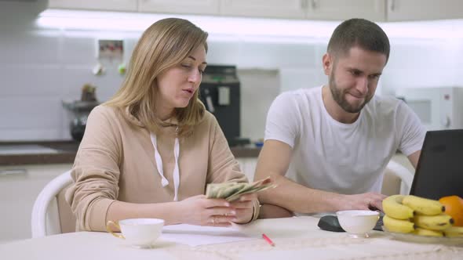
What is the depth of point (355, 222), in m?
1.528
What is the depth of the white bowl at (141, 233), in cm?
137.8
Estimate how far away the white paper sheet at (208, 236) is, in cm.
155.5
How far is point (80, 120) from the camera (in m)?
3.262
